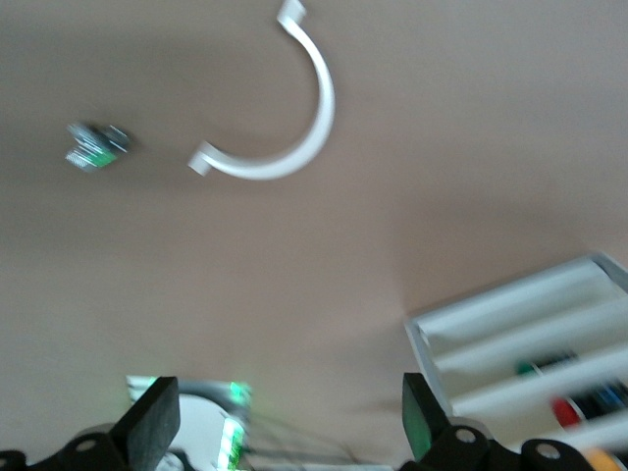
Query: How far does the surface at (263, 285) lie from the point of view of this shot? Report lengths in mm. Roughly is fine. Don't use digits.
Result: Five hundred twenty millimetres.
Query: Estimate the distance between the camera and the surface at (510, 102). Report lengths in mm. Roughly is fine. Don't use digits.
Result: Four hundred four millimetres.
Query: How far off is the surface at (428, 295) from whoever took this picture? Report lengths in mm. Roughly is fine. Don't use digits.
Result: Five hundred forty-six millimetres.
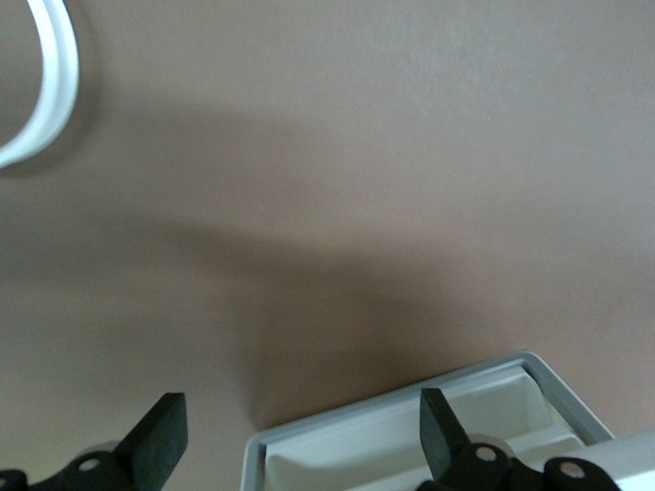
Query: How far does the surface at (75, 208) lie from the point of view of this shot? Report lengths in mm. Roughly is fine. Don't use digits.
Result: Two hundred eighty-two millimetres.
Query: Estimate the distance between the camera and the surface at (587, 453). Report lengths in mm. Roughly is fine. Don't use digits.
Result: Two hundred twenty-five millimetres.
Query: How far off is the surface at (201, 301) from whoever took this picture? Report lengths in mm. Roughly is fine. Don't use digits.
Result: Three hundred twenty-two millimetres.
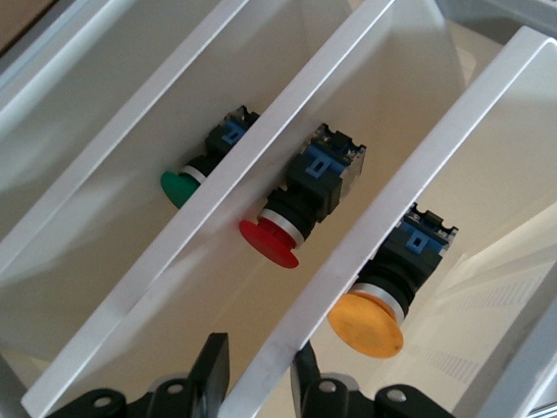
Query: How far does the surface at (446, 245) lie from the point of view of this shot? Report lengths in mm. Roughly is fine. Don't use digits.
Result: Two hundred ten millimetres.
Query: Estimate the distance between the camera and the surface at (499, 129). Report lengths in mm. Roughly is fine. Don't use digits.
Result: Two hundred sixteen millimetres.
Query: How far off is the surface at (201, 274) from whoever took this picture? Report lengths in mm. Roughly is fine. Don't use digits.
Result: Two hundred seven millimetres.
